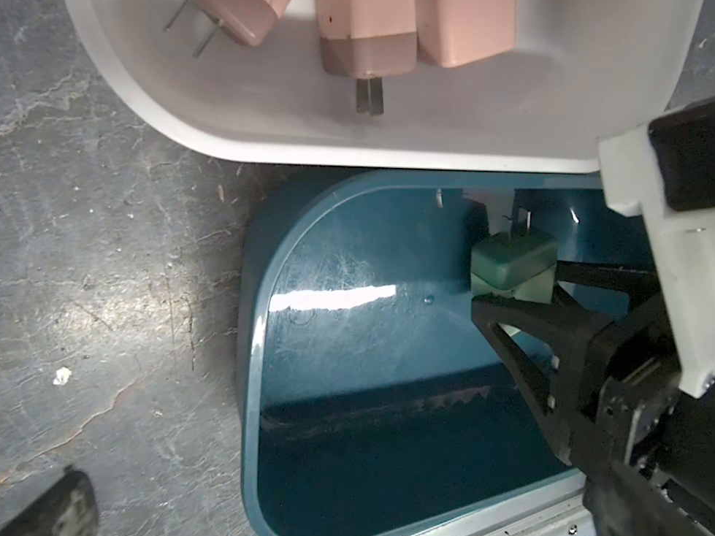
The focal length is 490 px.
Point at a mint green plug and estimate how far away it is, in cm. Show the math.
Pixel: (511, 261)
Endpoints: (471, 258), (556, 268)
Apparent size = sqrt((556 - 471)^2 + (268 - 258)^2) = 86 px
Physical size ≈ 4.5 cm
Distance = focal length * physical size / apparent size = 490 * 4.5 / 86 = 25.6 cm
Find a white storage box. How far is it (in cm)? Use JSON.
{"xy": [117, 61], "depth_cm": 12.8}
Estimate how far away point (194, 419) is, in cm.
24.5
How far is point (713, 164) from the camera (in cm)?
15.9
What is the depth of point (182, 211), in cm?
21.2
